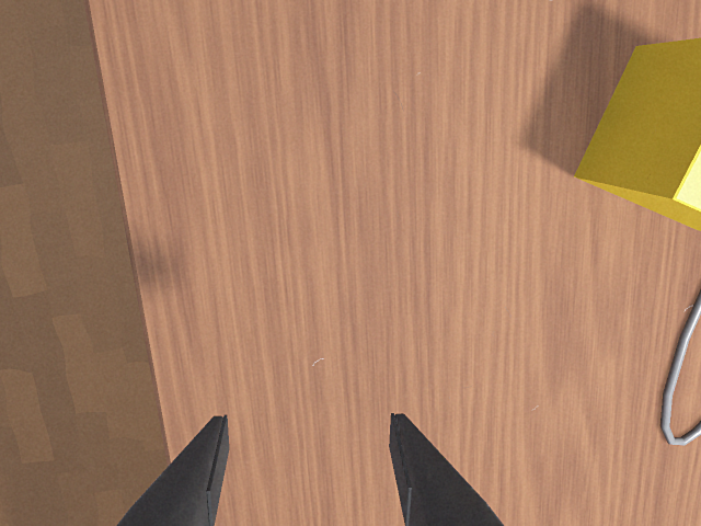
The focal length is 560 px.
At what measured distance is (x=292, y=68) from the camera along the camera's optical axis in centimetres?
20.2

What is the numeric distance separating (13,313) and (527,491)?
777 mm

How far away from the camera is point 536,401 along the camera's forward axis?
0.872ft

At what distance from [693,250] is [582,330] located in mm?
62

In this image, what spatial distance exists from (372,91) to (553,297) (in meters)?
0.121

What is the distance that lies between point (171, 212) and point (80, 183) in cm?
65.0

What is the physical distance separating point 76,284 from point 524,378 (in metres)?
0.727

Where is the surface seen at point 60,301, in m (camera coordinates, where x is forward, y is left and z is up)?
(0.808, 0.426, -0.057)

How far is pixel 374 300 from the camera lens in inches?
9.21

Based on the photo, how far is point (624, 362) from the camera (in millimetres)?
270

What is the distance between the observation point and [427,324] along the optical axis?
0.242 m

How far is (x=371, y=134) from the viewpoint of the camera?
0.703 ft

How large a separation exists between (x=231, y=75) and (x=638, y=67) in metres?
0.155

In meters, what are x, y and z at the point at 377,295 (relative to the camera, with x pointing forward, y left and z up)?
(0.234, -0.011, -0.013)

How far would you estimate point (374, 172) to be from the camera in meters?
0.219

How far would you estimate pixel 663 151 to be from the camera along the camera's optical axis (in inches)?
7.72

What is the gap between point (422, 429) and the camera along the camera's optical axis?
25.7 centimetres

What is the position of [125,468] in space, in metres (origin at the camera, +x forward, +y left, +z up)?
(0.903, 0.368, -0.336)
